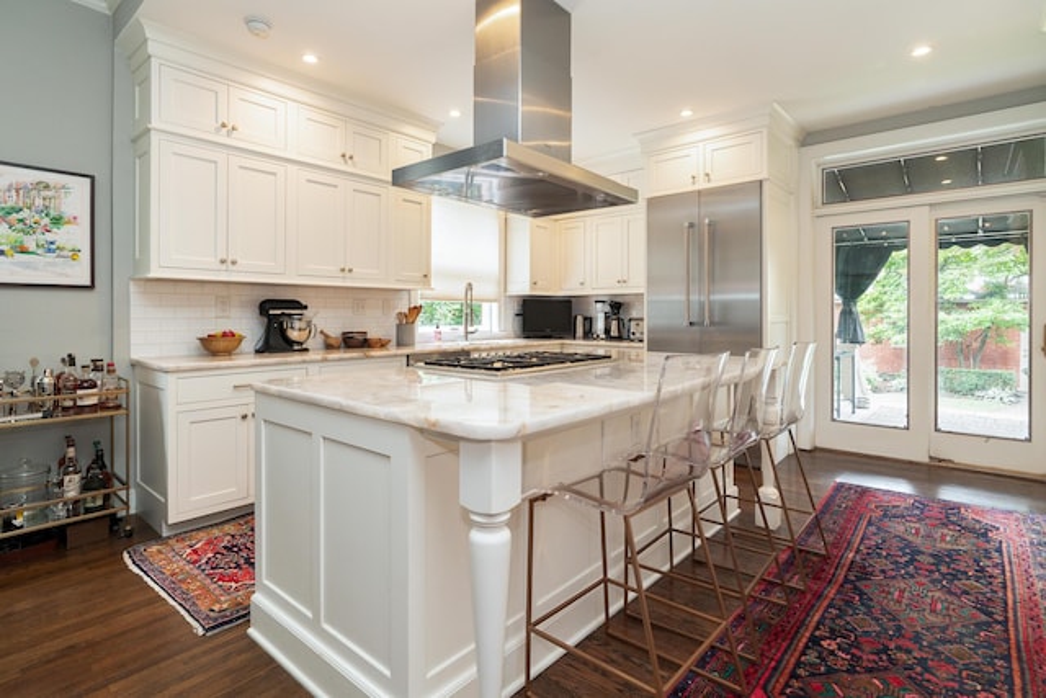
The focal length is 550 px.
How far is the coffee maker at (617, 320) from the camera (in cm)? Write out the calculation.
Endpoints: (616, 300), (616, 339)
Real size ~ 39.2 cm
Size in pixels = 339 - 300 = 39 px
Distance from the camera = focal length * real size / size in pixels = 550 * 39.2 / 39 = 552.8 cm
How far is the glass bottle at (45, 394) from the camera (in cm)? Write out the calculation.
Endpoints: (45, 367), (46, 417)
Real size ~ 24.7 cm
Size in pixels = sqrt((46 - 45)**2 + (417 - 367)**2) = 50 px
Distance from the camera = focal length * real size / size in pixels = 550 * 24.7 / 50 = 271.7 cm
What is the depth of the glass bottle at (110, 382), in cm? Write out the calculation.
Endpoints: (110, 361), (110, 409)
Real size ~ 25.6 cm
Size in pixels = 409 - 361 = 48 px
Distance from the camera = focal length * real size / size in pixels = 550 * 25.6 / 48 = 293.3 cm
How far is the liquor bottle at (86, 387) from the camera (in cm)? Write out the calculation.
Endpoints: (92, 362), (89, 412)
Real size ~ 25.6 cm
Size in pixels = sqrt((92 - 89)**2 + (412 - 362)**2) = 50 px
Distance from the camera = focal length * real size / size in pixels = 550 * 25.6 / 50 = 281.6 cm
